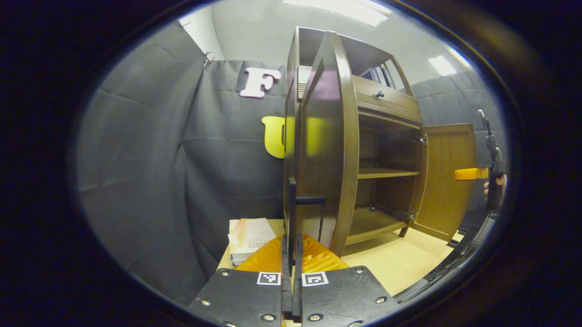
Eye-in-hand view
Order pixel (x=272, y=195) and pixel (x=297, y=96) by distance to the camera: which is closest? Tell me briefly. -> Pixel (x=297, y=96) is closest.
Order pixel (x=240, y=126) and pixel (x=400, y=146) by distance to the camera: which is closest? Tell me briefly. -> Pixel (x=400, y=146) is closest.
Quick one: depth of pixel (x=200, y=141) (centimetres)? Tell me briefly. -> It's 77.3 centimetres away.
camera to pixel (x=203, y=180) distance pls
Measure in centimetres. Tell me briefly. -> Close to 77.6 centimetres.
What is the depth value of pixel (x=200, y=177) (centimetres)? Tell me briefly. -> Roughly 76.7 centimetres.
